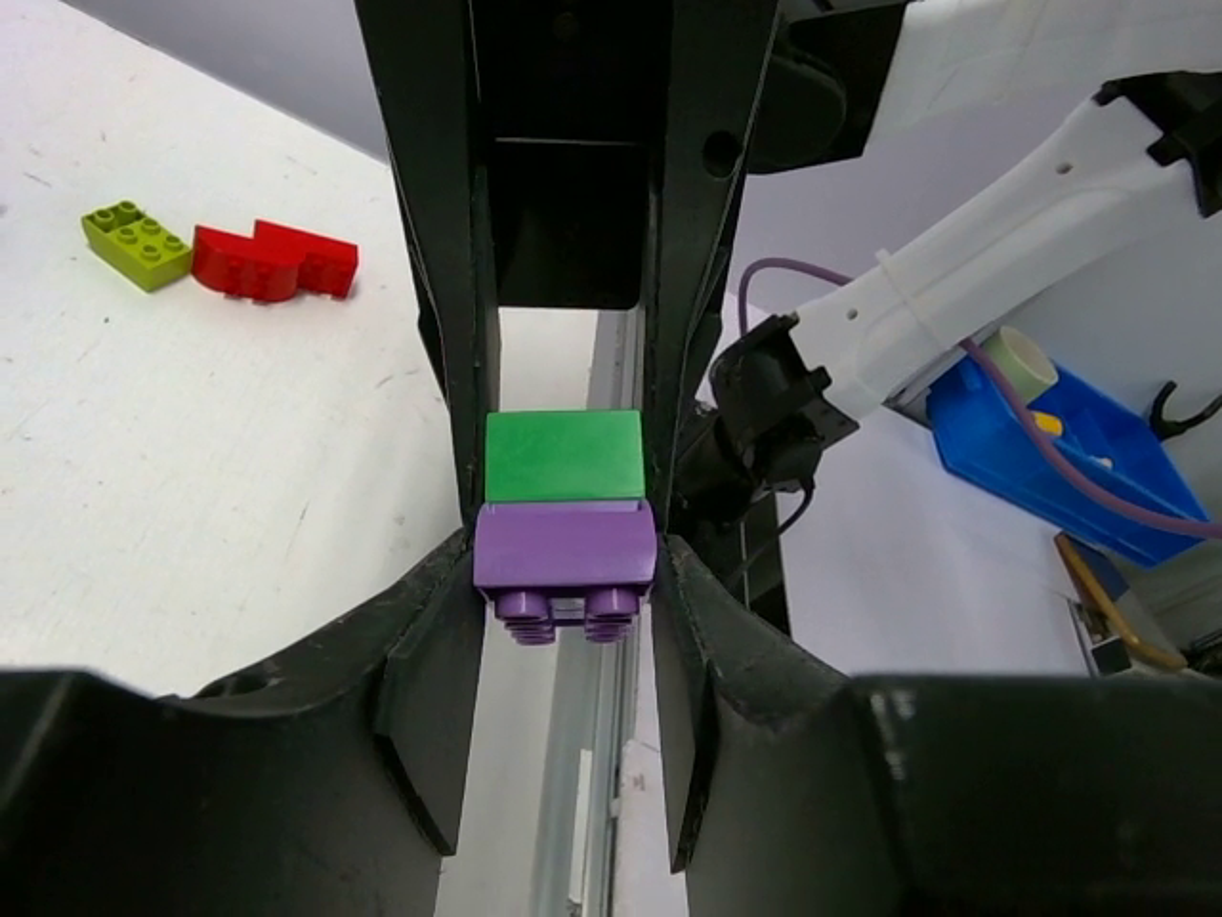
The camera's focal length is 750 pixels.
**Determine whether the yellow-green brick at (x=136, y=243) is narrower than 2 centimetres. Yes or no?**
No

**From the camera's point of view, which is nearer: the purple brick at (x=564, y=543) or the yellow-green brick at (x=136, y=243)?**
The purple brick

